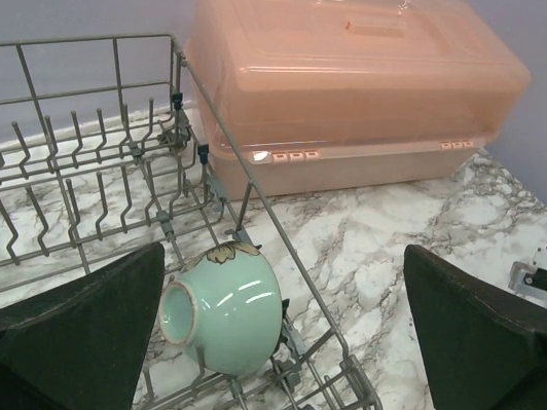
Question: Depth check: which is nearer the camera, the dish rack or the pale teal bowl?
Answer: pale teal bowl

Question: Looking at the picture, what's the actual width of the pale teal bowl? Report lengths in centimeters.
Answer: 9.7

